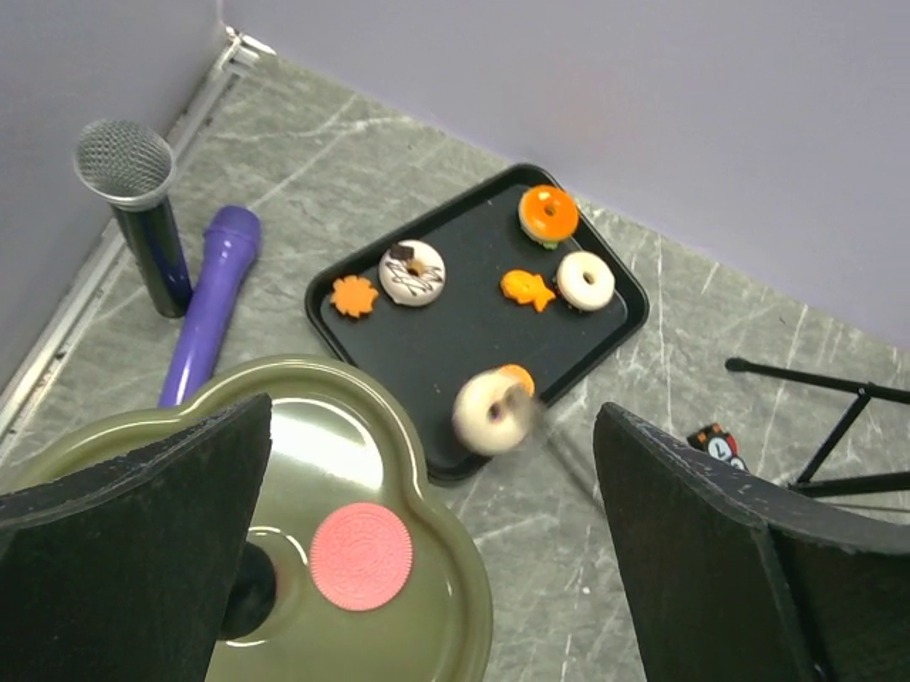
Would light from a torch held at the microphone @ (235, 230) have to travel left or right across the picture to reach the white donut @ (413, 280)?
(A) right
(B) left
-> (A) right
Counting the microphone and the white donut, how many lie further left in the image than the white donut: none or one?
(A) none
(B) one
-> (B) one
